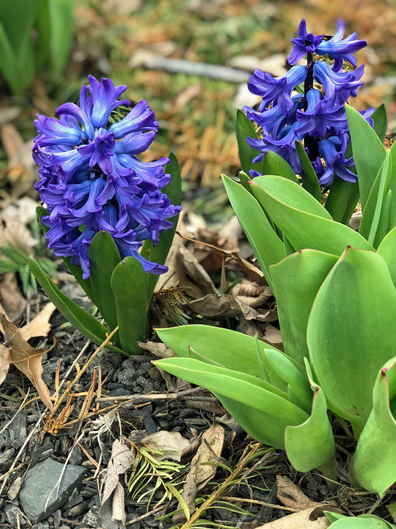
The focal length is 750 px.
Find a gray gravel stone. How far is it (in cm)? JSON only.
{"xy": [45, 486], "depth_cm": 47.4}
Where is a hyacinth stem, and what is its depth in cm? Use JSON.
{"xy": [307, 88], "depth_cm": 51.2}
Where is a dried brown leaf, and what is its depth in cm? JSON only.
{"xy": [116, 466], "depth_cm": 47.3}
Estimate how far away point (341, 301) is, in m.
0.408
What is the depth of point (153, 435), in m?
0.491
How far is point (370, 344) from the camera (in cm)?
41.8
